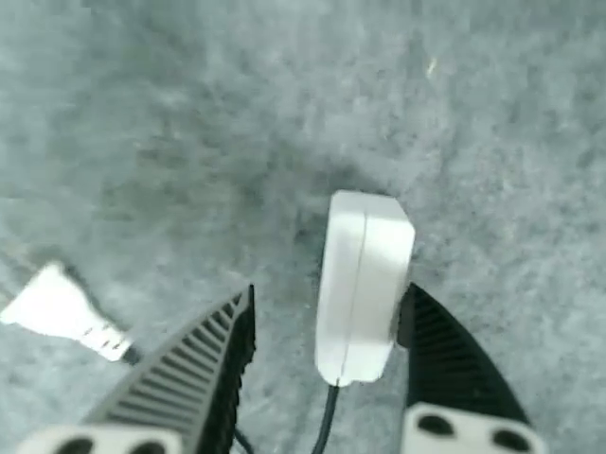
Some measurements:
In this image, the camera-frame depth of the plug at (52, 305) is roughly 5.6 inches.
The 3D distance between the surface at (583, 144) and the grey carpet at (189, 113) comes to 4.5 inches.
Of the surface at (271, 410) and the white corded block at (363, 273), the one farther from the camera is the surface at (271, 410).
